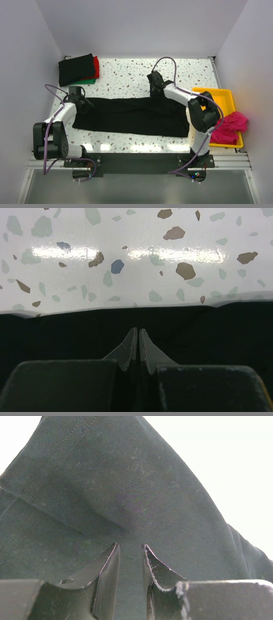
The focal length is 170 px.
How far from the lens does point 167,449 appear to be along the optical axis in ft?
0.449

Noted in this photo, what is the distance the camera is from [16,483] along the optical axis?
0.388ft

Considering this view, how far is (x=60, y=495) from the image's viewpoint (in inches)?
5.12

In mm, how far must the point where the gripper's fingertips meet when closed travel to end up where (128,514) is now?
31

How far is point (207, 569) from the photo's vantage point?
9.85 inches

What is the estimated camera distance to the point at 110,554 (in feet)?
0.370

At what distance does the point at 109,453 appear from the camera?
0.121 m

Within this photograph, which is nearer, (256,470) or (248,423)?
(248,423)

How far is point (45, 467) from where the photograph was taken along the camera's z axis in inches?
4.64

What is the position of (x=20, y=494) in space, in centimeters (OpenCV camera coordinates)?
(-8.8, -1.8, 12.1)

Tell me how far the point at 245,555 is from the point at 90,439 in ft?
0.859

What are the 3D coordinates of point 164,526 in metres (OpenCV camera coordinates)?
(0.027, 0.007, 0.180)

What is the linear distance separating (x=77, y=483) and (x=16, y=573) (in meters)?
0.100

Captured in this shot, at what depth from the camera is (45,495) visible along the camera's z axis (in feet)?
0.417

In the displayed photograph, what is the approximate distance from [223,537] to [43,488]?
0.657 ft

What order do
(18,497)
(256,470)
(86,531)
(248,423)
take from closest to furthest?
(18,497)
(86,531)
(248,423)
(256,470)

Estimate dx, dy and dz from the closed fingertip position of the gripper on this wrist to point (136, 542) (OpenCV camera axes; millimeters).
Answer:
(5, 1, 32)

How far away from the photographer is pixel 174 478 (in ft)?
0.502

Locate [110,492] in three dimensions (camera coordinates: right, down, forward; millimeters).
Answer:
(-24, -22, 140)

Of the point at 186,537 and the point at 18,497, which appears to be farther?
the point at 186,537

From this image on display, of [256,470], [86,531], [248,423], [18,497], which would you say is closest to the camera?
[18,497]

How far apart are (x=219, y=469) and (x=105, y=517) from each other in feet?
0.465

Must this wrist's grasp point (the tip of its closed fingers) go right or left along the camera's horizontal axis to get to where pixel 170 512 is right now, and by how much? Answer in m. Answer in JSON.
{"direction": "right", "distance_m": 0.041}

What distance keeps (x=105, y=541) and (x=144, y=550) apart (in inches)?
2.33

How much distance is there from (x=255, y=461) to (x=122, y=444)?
0.591 feet

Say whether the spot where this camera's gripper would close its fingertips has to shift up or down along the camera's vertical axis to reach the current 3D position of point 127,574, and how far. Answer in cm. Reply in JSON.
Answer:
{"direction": "down", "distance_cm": 4.2}

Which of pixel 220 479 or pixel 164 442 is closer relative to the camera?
pixel 164 442
